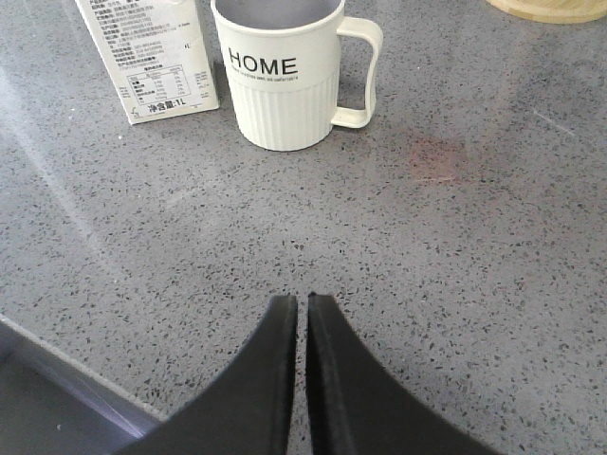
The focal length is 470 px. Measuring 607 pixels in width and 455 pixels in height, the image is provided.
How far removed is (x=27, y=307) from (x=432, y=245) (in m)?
0.24

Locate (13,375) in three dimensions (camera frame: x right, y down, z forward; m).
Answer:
(-0.149, 0.083, 0.245)

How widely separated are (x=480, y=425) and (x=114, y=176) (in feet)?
0.89

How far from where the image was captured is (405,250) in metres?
0.28

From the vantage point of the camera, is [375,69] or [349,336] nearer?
[349,336]

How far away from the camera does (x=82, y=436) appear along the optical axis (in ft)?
0.74

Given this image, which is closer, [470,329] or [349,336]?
[349,336]

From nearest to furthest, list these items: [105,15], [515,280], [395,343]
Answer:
[395,343] → [515,280] → [105,15]

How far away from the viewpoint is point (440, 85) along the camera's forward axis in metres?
0.39

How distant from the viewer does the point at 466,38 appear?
42.9 cm

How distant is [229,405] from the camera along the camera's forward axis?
0.07 meters

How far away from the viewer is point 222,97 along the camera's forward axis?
1.255ft

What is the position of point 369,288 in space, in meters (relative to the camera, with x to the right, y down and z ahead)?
(0.040, 0.042, 0.269)

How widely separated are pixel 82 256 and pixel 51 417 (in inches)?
3.74

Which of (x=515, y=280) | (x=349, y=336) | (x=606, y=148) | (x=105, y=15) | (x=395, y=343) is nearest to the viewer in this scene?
(x=349, y=336)

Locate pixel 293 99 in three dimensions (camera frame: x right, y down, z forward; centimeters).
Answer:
(-0.5, -7.7, 30.6)

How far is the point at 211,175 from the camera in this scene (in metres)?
0.33

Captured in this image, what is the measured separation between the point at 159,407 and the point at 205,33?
245 mm

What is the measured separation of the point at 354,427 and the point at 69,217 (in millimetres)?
295

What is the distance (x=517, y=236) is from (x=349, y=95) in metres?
0.17

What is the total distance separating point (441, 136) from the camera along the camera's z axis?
34.8 cm

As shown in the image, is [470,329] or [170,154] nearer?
[470,329]

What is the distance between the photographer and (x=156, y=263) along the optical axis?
11.21 inches
